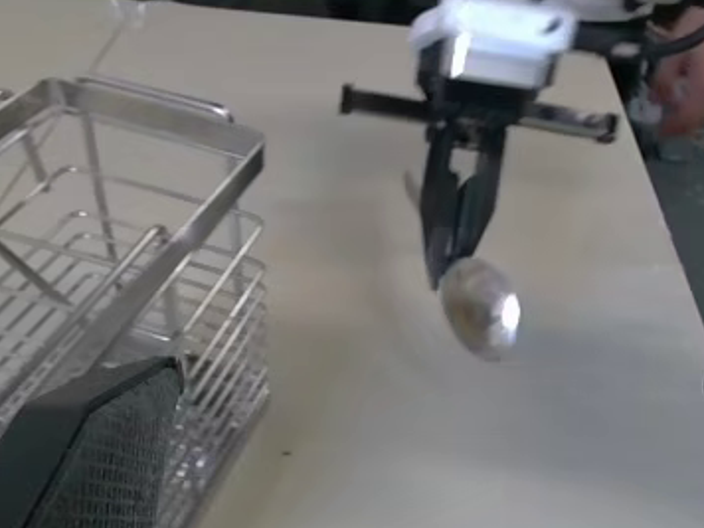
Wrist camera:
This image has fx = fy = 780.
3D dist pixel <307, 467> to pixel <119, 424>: 241 mm
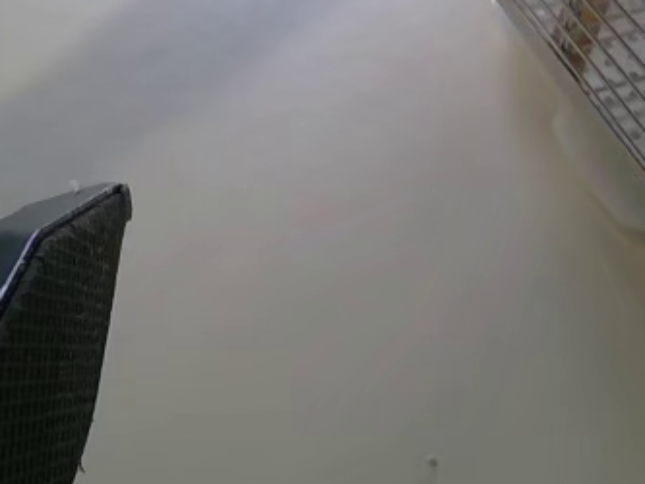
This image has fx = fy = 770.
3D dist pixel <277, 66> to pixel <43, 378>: 264 mm
